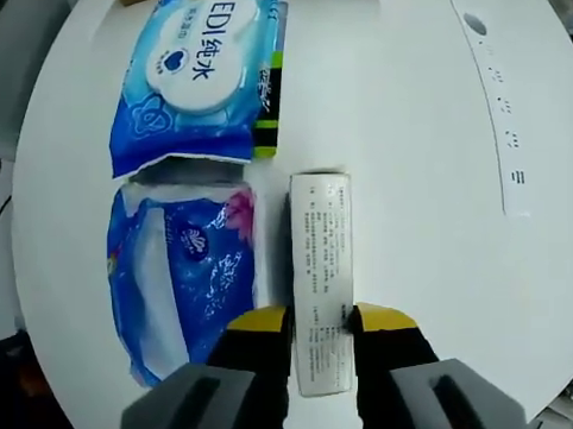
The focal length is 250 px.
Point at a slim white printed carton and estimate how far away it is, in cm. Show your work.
Position in the image: (320, 278)
Opposite edges: (292, 285), (352, 283)
Size in pixels = √((352 − 292)² + (285 − 283)²) = 60 px
Physical size ≈ 2.8 cm
Distance = focal length × physical size ÷ size in pixels = 250 × 2.8 ÷ 60 = 11.7 cm
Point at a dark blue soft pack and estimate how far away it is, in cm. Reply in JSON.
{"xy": [183, 272], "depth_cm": 10.0}
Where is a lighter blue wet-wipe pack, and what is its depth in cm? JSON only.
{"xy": [201, 58], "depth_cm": 13.0}
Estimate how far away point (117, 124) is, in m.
0.118
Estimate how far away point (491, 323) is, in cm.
18.8
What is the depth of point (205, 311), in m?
0.100
